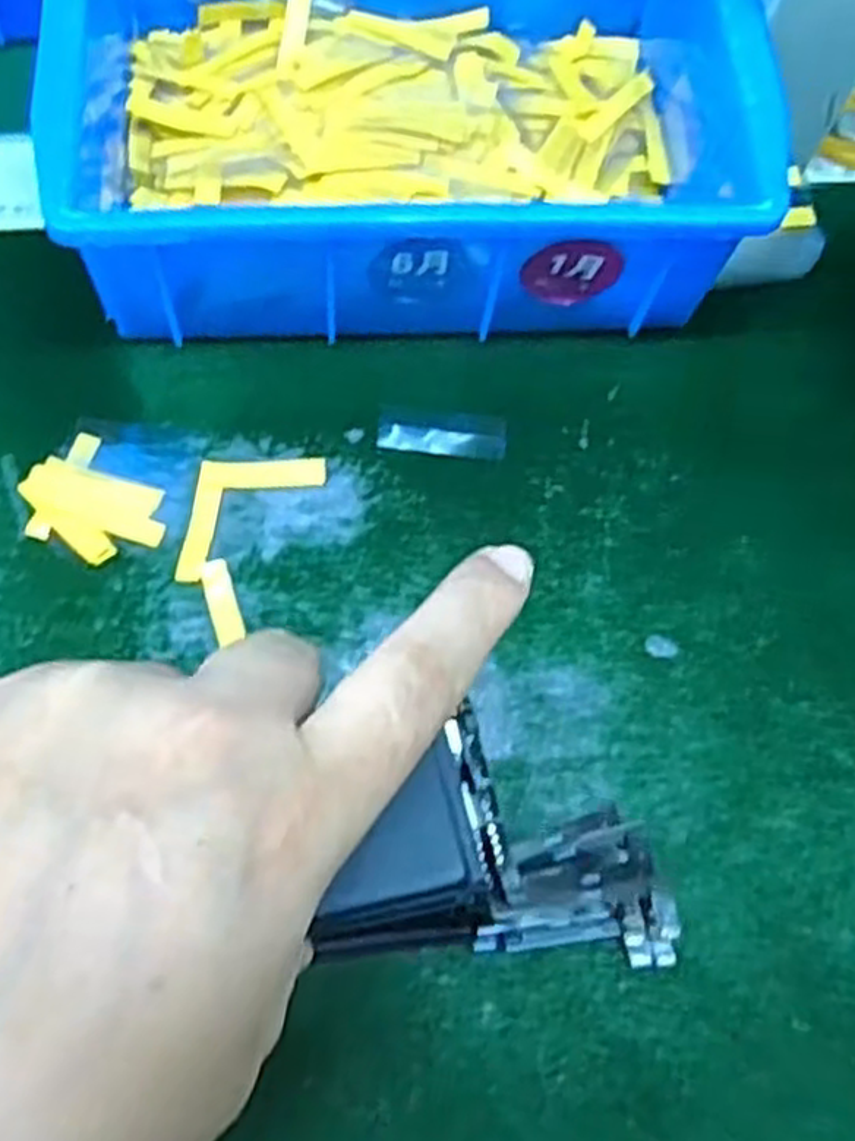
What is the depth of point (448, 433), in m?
0.302
